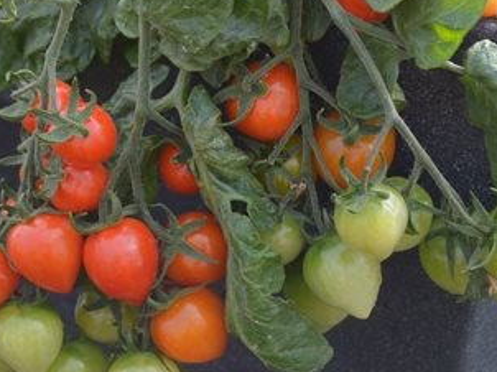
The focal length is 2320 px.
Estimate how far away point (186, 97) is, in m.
0.837
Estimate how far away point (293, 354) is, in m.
0.816
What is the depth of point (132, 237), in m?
0.796
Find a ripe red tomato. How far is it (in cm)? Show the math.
Location: (122, 260)
Opposite edges: (117, 223), (130, 303)
Apparent size = sqrt((130 - 117)^2 + (303 - 223)^2) = 81 px
Actual size ≈ 2.8 cm
Depth = focal length * actual size / apparent size = 2320 * 2.8 / 81 = 80.2 cm
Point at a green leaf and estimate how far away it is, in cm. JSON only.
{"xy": [249, 249], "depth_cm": 79.9}
